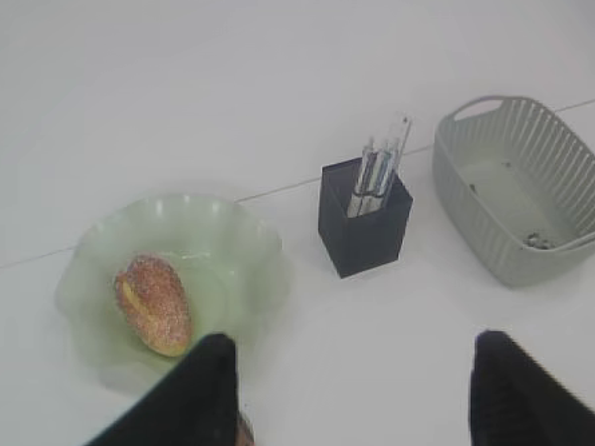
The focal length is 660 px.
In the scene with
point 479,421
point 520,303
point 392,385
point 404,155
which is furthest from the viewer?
point 404,155

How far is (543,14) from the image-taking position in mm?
1008

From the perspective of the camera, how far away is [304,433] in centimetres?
61.9

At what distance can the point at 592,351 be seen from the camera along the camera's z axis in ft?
2.20

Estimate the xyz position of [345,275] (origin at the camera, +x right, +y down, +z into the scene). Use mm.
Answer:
(53, 58, 719)

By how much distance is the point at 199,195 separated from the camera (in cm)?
72.3

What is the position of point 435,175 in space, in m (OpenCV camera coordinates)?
(0.163, -0.056, 0.767)

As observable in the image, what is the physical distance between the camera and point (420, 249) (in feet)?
2.44

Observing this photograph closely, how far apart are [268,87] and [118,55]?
0.21 m

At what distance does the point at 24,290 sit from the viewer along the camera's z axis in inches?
27.86

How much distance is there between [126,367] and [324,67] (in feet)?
1.62

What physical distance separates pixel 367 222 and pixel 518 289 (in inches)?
7.82

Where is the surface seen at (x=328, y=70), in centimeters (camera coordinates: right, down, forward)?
(4.3, -21.6, 92.2)

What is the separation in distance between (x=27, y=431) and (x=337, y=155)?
0.45 metres

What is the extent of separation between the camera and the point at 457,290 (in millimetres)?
712

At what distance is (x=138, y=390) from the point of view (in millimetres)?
643

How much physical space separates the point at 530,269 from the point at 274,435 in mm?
307

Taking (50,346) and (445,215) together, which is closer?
(50,346)

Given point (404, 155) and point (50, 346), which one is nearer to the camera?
point (50, 346)

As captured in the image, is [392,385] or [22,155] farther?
[22,155]

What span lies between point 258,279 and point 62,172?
28.9 cm

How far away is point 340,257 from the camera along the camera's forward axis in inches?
27.64

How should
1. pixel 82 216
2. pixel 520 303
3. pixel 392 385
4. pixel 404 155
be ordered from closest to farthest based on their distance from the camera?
pixel 392 385 < pixel 520 303 < pixel 82 216 < pixel 404 155
